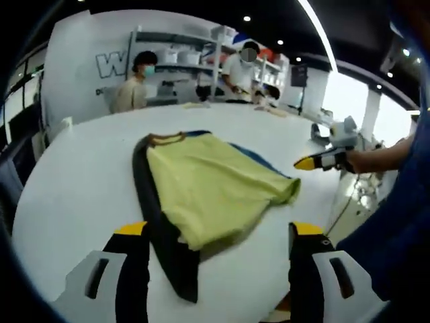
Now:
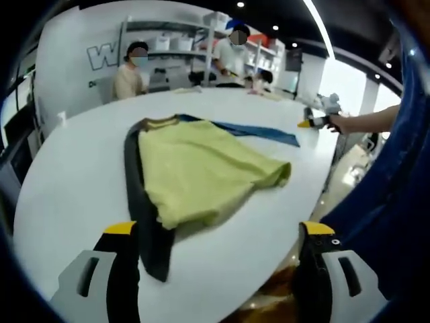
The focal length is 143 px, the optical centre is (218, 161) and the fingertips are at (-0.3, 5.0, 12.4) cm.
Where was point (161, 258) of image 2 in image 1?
[189, 280]
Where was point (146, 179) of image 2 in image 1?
[161, 198]
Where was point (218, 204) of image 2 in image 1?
[237, 222]
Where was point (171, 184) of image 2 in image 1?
[188, 203]
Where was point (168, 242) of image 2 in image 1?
[193, 265]
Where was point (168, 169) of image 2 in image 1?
[183, 187]
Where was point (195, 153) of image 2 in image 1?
[207, 171]
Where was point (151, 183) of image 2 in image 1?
[167, 202]
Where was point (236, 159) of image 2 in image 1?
[248, 176]
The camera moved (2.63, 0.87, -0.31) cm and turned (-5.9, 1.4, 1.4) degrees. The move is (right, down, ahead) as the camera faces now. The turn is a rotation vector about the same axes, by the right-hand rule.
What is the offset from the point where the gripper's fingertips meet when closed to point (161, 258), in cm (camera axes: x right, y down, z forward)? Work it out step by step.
Match in image 1: (189, 280)
Lens distortion: too large to triangulate
Depth by eye: about 13.9 cm
Right of the camera: about -7.1 cm
Down from the camera: about 12.1 cm
From the fingertips = (right, down, depth) - fingertips = (-7.1, 12.1, 13.9) - (-0.3, 5.0, 12.4) = (-6.8, 7.1, 1.5) cm
Between the fingers? no
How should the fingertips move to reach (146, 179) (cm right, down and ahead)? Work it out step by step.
Match in image 1: (161, 198)
Lens distortion: too large to triangulate
Depth by eye: about 23.6 cm
Right of the camera: about -13.1 cm
Down from the camera: about 3.2 cm
From the fingertips = (right, down, depth) - fingertips = (-13.1, 3.2, 23.6) - (-0.3, 5.0, 12.4) = (-12.8, -1.8, 11.2) cm
Between the fingers? no
